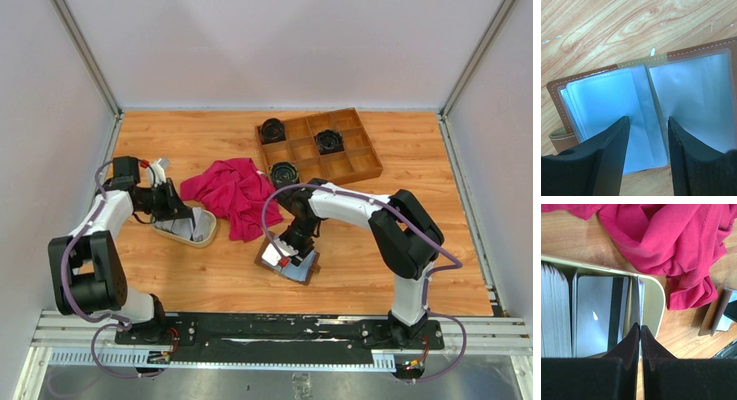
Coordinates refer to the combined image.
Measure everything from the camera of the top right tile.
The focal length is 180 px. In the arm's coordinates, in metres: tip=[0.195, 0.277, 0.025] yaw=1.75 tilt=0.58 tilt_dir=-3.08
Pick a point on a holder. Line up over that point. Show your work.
Holder: at (698, 94)
Spot straight below the gripper: (646, 120)
Offset right in the image ~ 0.043 m
Offset up in the image ~ 0.023 m
Image right, in the arm's axes = (cos(yaw), sin(yaw)) = (cos(1.75), sin(1.75)) = (-0.178, 0.984)
Image up, in the arm's axes = (-sin(yaw), cos(yaw)) = (-0.984, -0.178)
Move = offset right * image right + offset up * image up = 0.043 * (-0.178, 0.984) + 0.023 * (-0.984, -0.178) = (-0.030, 0.038) m
New position = tip + move = (0.195, 0.277) + (-0.030, 0.038) = (0.165, 0.315) m
Length of the move = sqrt((-0.030)**2 + 0.038**2) = 0.048 m
Lined up already (within 0.02 m)? 0.048 >= 0.02, so no
